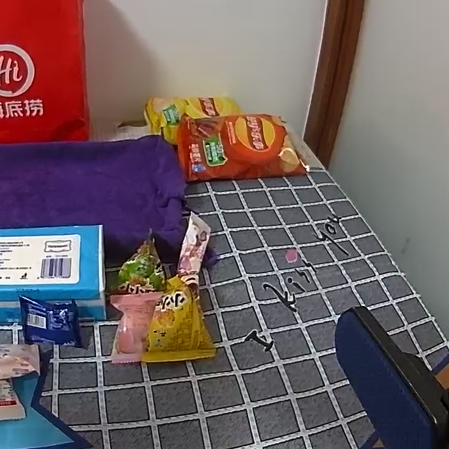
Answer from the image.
Imagine someone sliding the red paper bag seen at (6, 42) over to the orange chip bag seen at (243, 144). Right or left, in the image? -> right
Going by the image alone, is the purple cloth seen at (127, 188) on the right or the left of the red paper bag seen at (6, 42)? -> right
Picture-wise, is the red paper bag seen at (6, 42) up or down from the orange chip bag seen at (243, 144)? -> up
Is the orange chip bag seen at (243, 144) over 5 cm across? True or false? -> True
